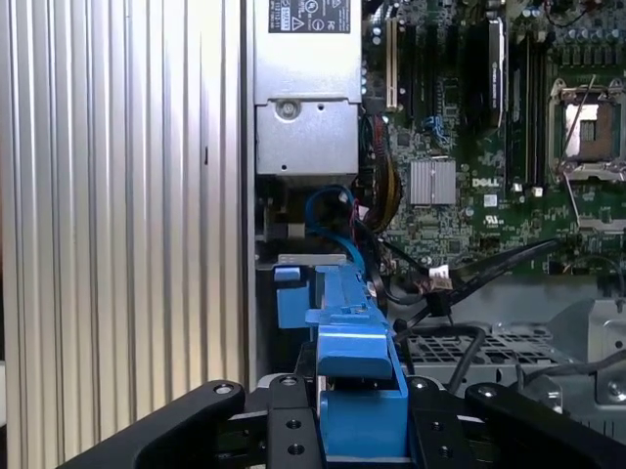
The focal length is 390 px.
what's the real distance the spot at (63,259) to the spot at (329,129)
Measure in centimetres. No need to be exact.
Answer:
34 centimetres
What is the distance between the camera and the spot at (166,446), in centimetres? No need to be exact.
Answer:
9 centimetres
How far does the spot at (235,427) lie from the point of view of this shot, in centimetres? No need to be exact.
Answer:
10 centimetres
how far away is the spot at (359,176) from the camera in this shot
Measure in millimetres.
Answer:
374 millimetres
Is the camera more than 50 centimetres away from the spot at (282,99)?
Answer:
no
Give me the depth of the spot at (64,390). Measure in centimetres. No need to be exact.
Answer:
41 centimetres
